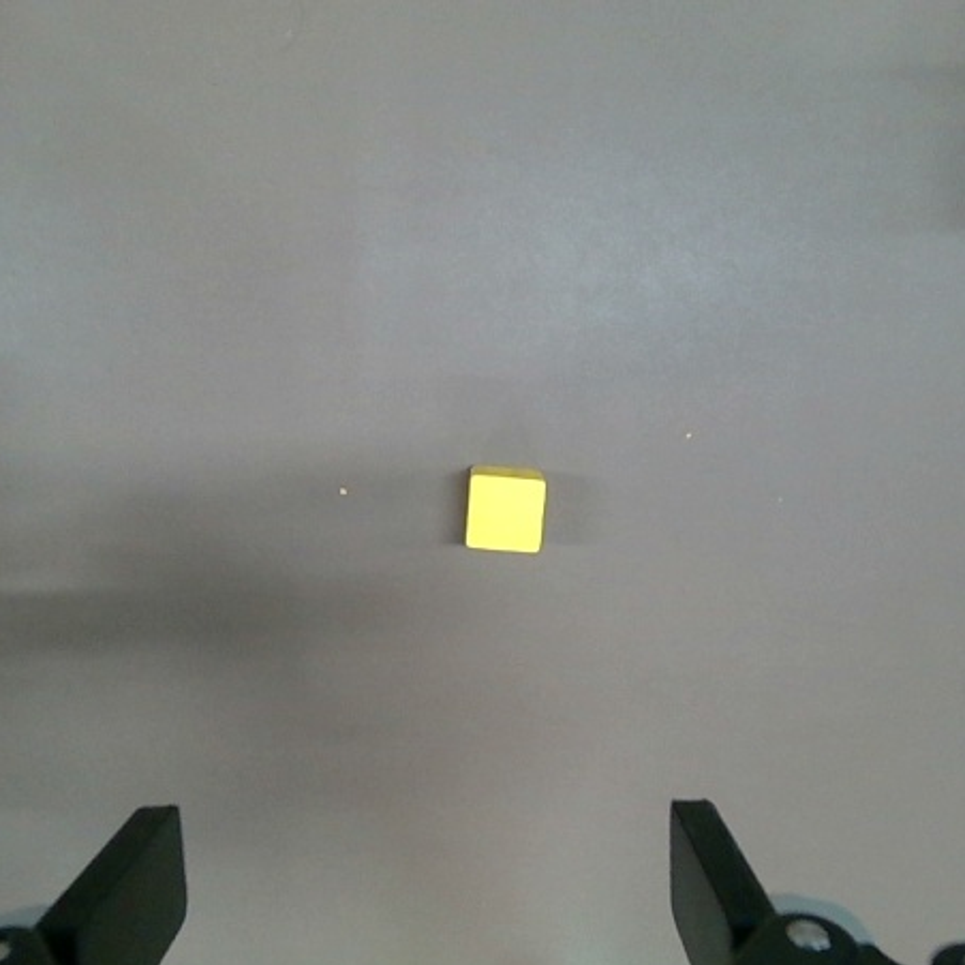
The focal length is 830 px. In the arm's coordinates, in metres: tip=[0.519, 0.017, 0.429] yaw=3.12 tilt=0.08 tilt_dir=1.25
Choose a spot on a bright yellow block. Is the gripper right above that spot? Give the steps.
Bright yellow block: pixel (503, 497)
Going straight down, the gripper lands at: (472, 497)
Gap right in the picture ≈ 0.020 m
Gap up in the picture ≈ 0.000 m
Picture right, in the arm's axes = (cos(yaw), sin(yaw)) = (cos(3.12), sin(3.12)) = (-1.000, 0.022)
Picture up, in the arm's axes = (-sin(yaw), cos(yaw)) = (-0.022, -1.000)
Move = gap right × picture right + gap up × picture up = 0.020 × (-1.000, 0.022) + 0.000 × (-0.022, -1.000) = (-0.020, 0.000) m
Goal = tip + move = (0.519, 0.017) + (-0.020, 0.000) = (0.499, 0.017) m
Distance to move = √((-0.020)² + 0.000²) = 0.02000 m
Lined up (within 0.02 m)? 0.02000 ≥ 0.02, so no
